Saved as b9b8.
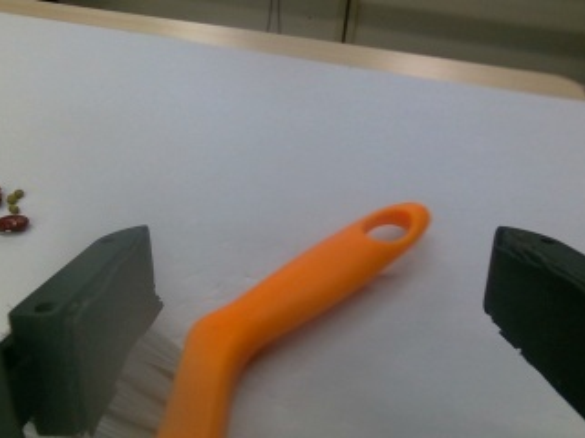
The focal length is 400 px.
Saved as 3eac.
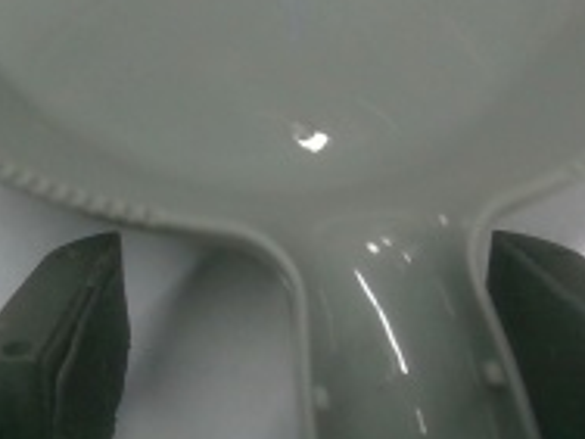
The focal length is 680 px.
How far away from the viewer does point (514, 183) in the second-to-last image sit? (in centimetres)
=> 21.6 centimetres.
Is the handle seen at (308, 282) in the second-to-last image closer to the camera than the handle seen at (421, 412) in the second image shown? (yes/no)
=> No.
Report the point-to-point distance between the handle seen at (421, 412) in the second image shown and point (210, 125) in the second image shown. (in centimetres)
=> 6.8 centimetres.
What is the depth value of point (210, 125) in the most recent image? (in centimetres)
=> 12.4 centimetres.
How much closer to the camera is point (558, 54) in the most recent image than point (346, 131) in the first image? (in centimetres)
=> 10.4 centimetres.
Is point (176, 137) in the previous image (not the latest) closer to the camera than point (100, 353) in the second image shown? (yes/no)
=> No.
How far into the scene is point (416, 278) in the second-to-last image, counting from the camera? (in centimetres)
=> 16.6 centimetres.
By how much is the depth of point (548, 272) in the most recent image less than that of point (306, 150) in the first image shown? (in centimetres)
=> 14.3 centimetres.
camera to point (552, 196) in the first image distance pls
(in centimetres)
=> 20.9 centimetres.
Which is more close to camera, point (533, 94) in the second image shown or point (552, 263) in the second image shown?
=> Point (552, 263) in the second image shown.
